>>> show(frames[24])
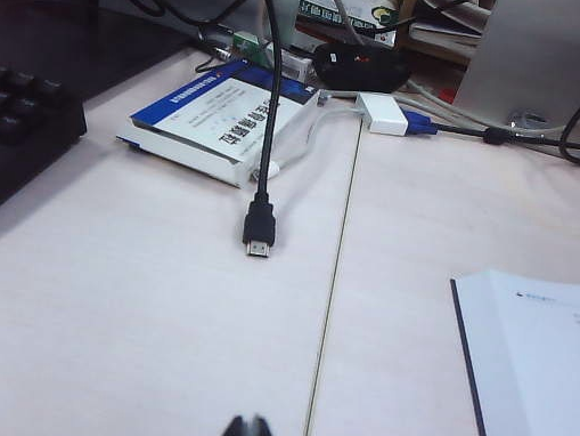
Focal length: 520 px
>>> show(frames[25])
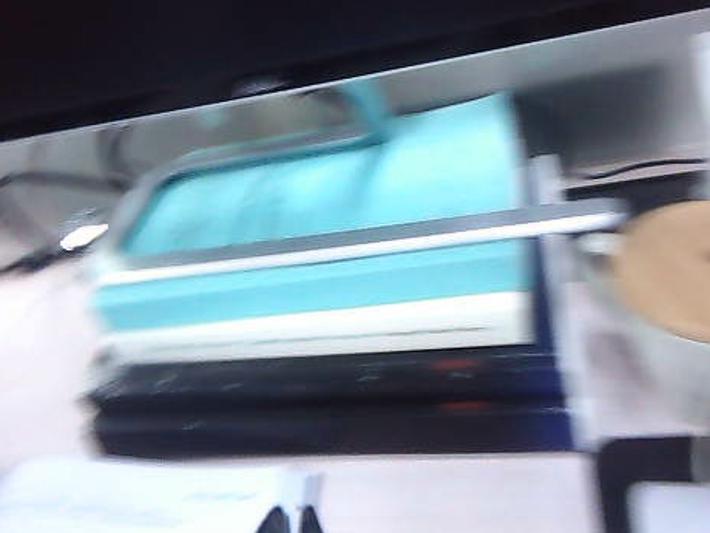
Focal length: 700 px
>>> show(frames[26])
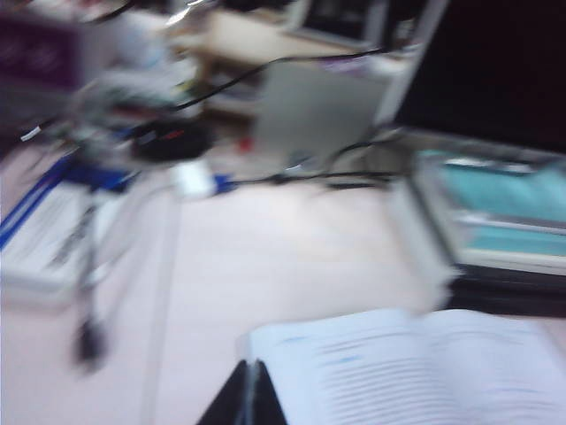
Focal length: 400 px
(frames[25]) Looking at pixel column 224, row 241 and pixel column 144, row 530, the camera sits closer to pixel column 144, row 530.
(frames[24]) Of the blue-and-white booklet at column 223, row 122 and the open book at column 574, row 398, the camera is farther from the blue-and-white booklet.
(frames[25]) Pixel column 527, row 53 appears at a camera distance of 0.526 m.
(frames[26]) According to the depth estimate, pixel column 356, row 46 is 0.710 m from the camera.
